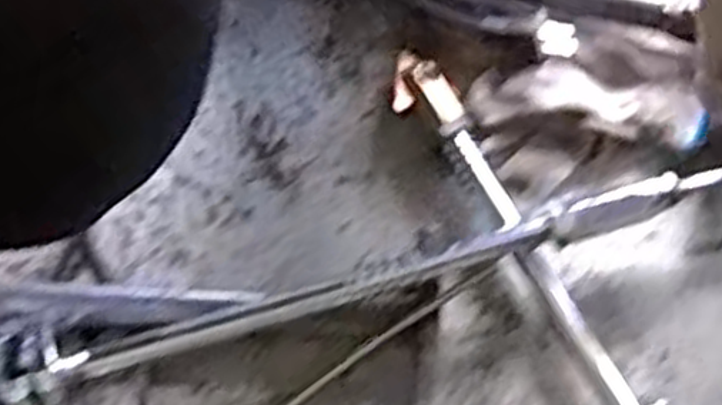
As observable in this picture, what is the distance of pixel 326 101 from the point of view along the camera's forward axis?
59.7cm

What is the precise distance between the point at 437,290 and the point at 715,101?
0.18m

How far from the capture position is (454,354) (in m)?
0.54

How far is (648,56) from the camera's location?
0.56 metres

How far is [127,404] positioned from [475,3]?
294mm

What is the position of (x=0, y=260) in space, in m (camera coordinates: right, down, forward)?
(-0.199, 0.032, 0.581)

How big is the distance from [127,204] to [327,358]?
14.4 centimetres

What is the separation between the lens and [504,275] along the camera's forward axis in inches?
21.51

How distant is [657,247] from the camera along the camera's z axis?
55.3 centimetres

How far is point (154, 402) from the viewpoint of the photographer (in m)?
0.55

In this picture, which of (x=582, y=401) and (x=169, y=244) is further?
(x=169, y=244)

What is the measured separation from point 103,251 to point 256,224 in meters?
0.09

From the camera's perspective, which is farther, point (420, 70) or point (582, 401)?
point (420, 70)

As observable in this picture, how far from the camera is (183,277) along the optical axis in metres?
0.56

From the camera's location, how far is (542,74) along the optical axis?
564mm

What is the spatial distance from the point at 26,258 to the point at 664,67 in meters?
0.37

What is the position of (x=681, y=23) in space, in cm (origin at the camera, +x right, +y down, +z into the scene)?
(18.1, -10.2, 55.9)

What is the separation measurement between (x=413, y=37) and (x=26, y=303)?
26.2 cm

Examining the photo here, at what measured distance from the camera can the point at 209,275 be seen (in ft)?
1.85

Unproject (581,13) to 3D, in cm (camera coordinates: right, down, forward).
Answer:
(12.3, -10.6, 55.9)
